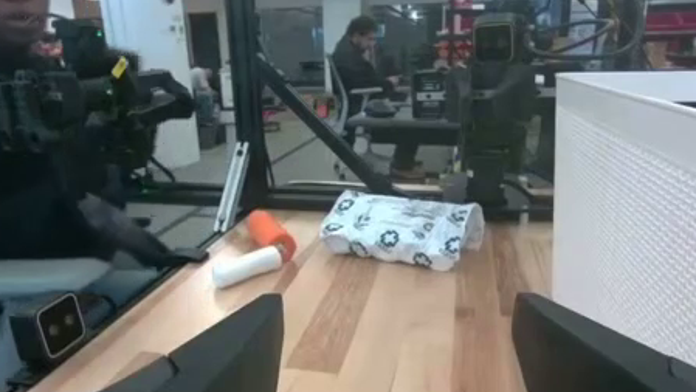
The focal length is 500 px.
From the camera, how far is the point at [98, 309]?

480 mm

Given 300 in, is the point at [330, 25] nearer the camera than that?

Yep

